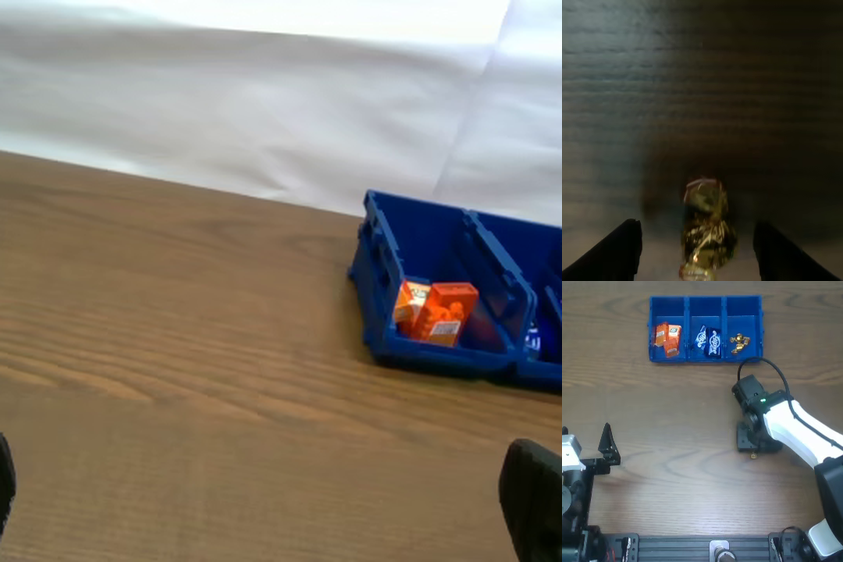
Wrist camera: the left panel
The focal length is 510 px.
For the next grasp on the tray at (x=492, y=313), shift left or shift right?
right
